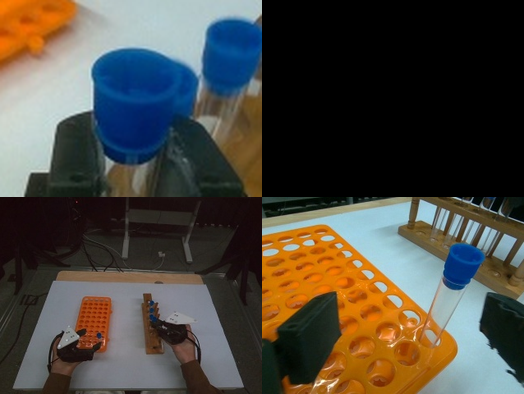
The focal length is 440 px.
Of the spot at pixel 196,7 and the spot at pixel 74,141, the more distant from the viewpoint is the spot at pixel 196,7.
The spot at pixel 256,185 has a depth from the camera of 22.5 centimeters.
The camera sees the tube at 131,159 at a depth of 8.1 centimeters.
